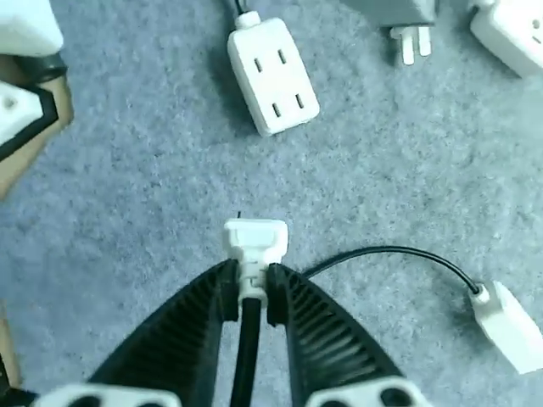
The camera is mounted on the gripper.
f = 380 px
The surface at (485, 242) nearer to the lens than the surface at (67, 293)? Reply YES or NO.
NO
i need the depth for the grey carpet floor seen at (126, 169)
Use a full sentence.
Looking through the camera, the grey carpet floor seen at (126, 169) is about 18.4 centimetres away.
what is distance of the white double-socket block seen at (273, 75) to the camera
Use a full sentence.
The white double-socket block seen at (273, 75) has a depth from the camera of 17.6 centimetres.
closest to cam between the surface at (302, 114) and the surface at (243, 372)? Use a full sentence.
In the depth comparison of the surface at (302, 114) and the surface at (243, 372), the closer one is the surface at (243, 372).
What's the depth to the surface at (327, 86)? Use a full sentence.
The distance from the camera to the surface at (327, 86) comes out to 20.2 centimetres.
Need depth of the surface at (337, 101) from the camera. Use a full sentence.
Seen from the camera, the surface at (337, 101) lies at a depth of 20.4 centimetres.
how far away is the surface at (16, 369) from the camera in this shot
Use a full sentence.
The estimated depth of the surface at (16, 369) from the camera is 18.4 centimetres.
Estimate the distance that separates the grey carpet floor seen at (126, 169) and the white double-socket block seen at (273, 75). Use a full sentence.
The vector from the grey carpet floor seen at (126, 169) to the white double-socket block seen at (273, 75) has a length of 8.3 centimetres.
